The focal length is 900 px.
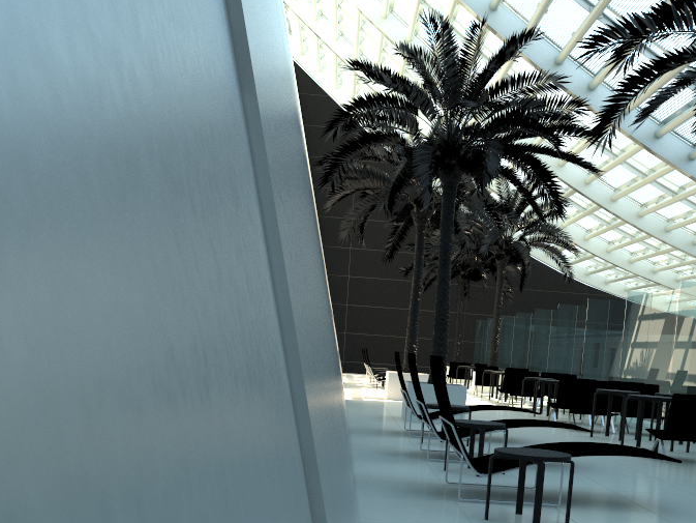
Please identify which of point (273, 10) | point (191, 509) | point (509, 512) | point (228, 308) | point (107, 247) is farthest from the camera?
point (509, 512)

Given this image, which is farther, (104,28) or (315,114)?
(315,114)

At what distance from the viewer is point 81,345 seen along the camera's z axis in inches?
10.8

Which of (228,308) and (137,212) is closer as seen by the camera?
(137,212)

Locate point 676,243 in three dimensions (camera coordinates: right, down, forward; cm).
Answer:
(1004, -55, 2788)

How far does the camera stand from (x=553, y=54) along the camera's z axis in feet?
72.5

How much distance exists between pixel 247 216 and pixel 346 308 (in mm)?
39366

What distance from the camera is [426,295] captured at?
40355 millimetres

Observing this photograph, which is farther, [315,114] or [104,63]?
[315,114]

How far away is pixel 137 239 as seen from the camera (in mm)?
389

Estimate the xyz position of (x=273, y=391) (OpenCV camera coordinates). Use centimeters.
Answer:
(-8, 14, 95)

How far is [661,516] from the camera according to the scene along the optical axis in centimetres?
687

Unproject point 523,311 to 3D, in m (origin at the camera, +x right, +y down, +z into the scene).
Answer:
(7.82, 2.16, 40.35)

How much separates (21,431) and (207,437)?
10.4 inches

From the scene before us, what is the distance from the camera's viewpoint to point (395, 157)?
22.3 meters

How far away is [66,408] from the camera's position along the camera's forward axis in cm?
25

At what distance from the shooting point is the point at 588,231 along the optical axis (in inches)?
1342

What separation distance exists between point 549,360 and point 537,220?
4718mm

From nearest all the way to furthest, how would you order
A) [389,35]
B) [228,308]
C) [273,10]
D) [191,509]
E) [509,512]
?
[191,509], [228,308], [273,10], [509,512], [389,35]

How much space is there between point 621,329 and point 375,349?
69.3 feet

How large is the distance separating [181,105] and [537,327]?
2647 cm

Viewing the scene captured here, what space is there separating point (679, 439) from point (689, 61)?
4.44 m

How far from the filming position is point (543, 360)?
26325 mm
